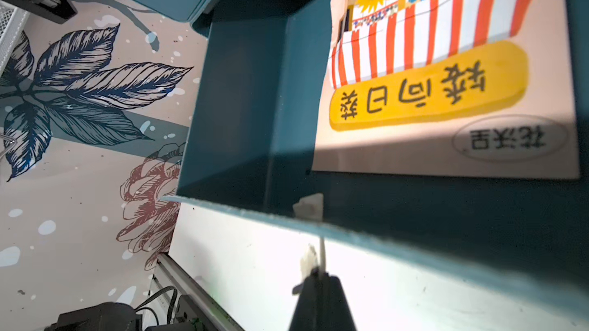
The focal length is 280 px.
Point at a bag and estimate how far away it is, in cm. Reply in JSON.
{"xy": [447, 60], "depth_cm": 10.3}
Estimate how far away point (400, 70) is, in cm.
11.8
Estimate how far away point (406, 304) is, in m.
0.178
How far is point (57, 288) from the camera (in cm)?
51.5
